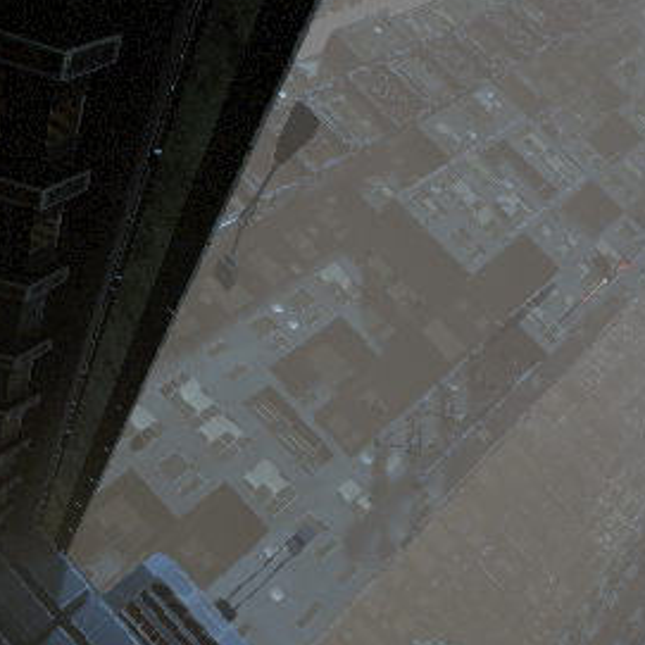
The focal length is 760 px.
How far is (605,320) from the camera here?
167 ft

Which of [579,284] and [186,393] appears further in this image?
[579,284]

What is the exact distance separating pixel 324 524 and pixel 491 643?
35.1 meters

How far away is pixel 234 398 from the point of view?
117 ft

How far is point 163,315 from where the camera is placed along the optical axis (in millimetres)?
8740

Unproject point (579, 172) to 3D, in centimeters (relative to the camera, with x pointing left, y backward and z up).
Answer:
(-1603, -5313, 906)

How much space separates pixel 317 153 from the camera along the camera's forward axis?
45745 millimetres

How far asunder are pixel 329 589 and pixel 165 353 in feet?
43.4

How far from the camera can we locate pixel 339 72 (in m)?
53.6

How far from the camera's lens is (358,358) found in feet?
138

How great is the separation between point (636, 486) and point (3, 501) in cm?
7971

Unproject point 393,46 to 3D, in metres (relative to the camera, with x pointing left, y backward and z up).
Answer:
(-4.33, -55.07, 17.69)

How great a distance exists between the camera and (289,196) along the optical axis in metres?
43.0

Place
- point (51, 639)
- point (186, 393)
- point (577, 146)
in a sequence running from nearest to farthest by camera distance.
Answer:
1. point (51, 639)
2. point (186, 393)
3. point (577, 146)

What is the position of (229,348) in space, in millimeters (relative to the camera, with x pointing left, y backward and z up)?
(4610, -37223, -1357)

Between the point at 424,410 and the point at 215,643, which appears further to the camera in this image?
the point at 424,410

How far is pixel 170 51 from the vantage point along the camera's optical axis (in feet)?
20.4

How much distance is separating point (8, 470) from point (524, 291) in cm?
4112

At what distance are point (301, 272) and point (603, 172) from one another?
2634 cm

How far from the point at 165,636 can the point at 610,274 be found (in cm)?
3657

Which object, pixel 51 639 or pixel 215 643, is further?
pixel 215 643

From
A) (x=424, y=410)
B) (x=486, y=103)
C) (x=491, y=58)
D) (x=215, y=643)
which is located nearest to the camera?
(x=215, y=643)

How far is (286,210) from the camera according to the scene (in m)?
42.2
